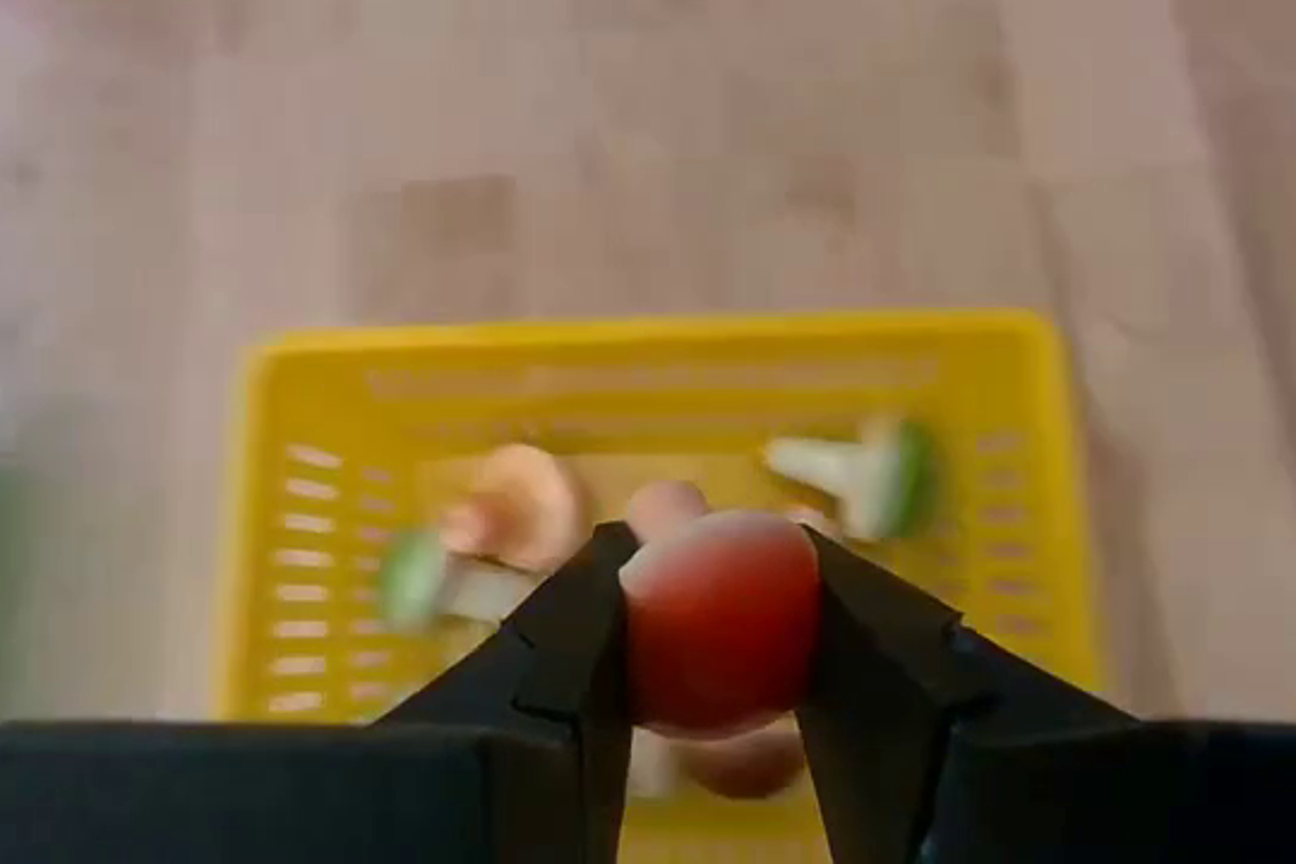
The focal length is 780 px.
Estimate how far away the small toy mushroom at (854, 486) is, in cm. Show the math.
Physical size ≈ 2.2 cm
Edge pixels: (845, 443), (867, 542)
Size in the image = √((867 - 845)² + (542 - 443)²) = 101 px
Depth = focal length × physical size / size in the image = 780 × 2.2 / 101 = 17.0 cm
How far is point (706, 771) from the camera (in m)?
0.16
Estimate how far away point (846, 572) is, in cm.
8.8
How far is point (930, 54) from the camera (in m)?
0.22
